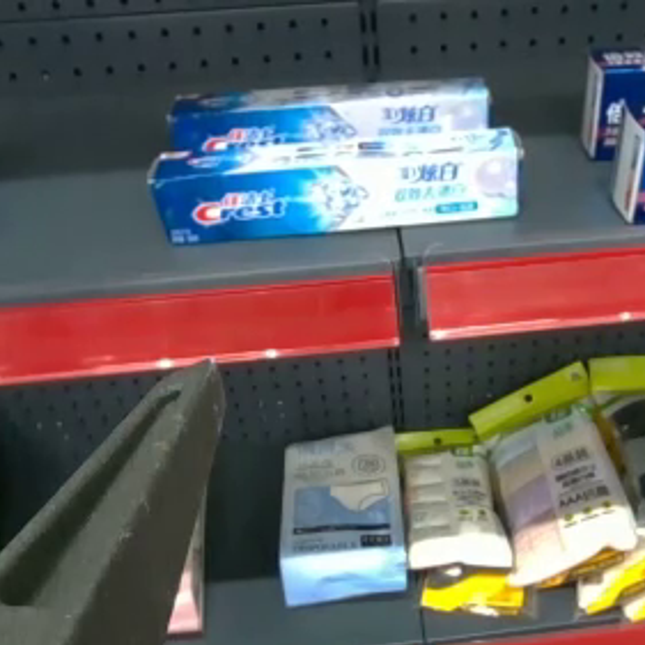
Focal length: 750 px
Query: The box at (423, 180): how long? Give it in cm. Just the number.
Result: 20.0
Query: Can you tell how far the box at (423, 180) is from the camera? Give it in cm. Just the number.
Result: 41.6
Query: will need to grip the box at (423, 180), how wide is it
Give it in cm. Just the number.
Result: 4.7
